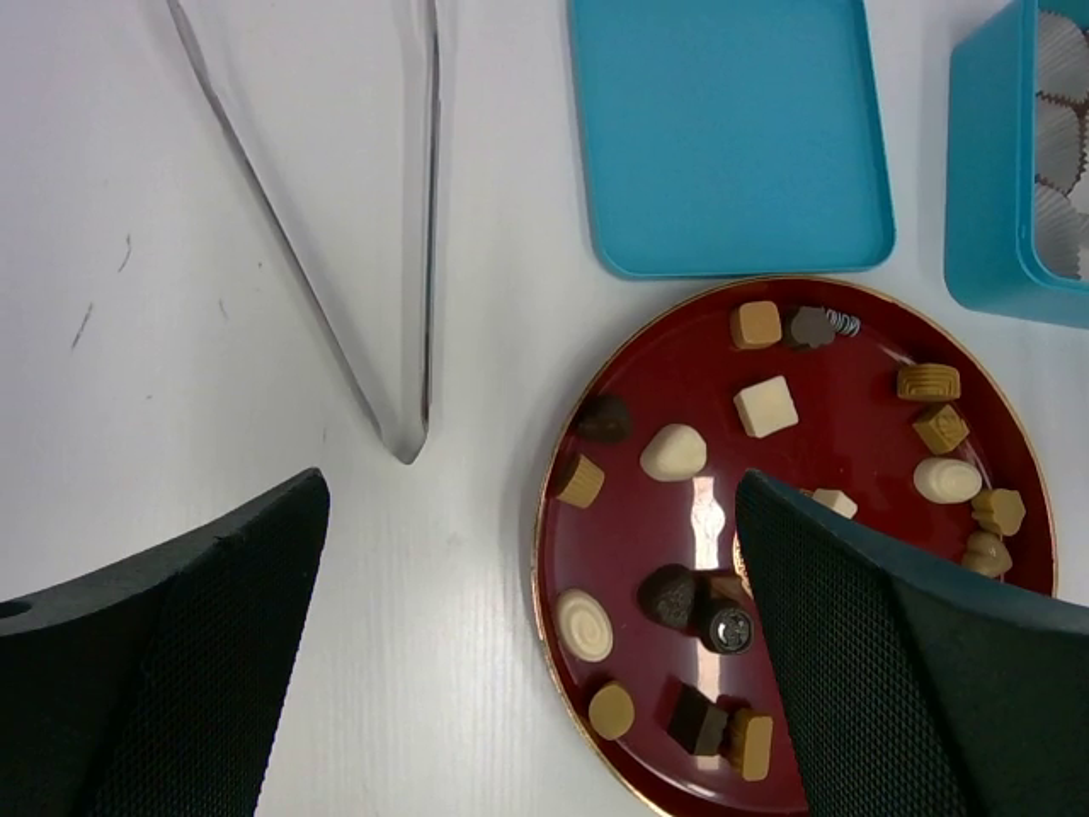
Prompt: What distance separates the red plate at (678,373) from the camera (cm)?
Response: roughly 37.1 cm

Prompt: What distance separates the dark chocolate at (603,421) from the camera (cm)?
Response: roughly 33.6 cm

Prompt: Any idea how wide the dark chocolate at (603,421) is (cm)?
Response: roughly 2.7 cm

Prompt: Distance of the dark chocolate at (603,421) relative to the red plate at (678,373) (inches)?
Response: roughly 2.5 in

